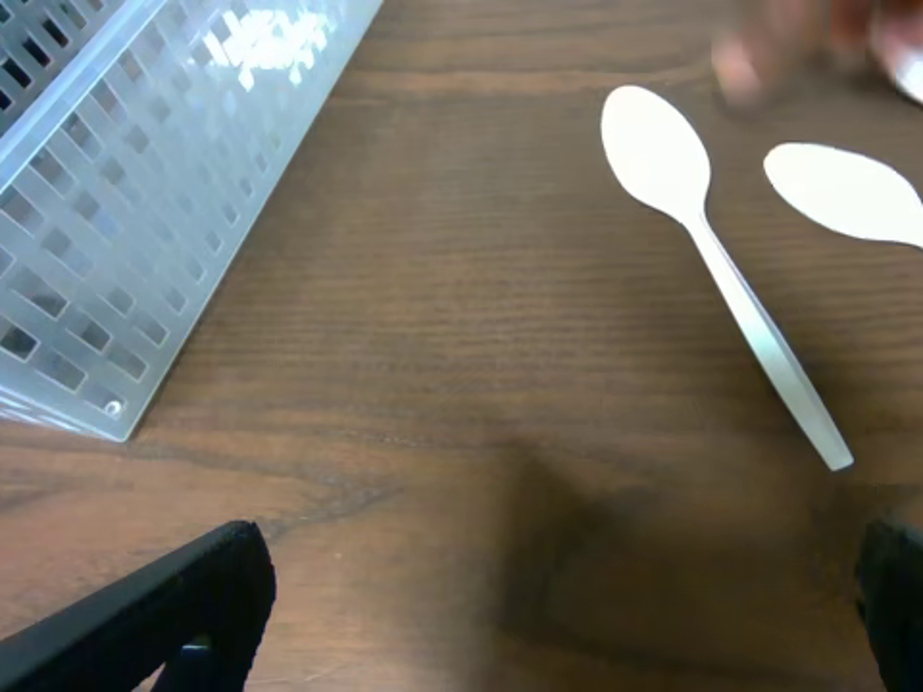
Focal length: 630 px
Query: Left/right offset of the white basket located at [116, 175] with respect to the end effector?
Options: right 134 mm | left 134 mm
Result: left 134 mm
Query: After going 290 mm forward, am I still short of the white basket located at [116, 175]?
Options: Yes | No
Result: No
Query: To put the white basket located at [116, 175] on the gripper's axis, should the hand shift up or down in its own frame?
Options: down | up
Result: up
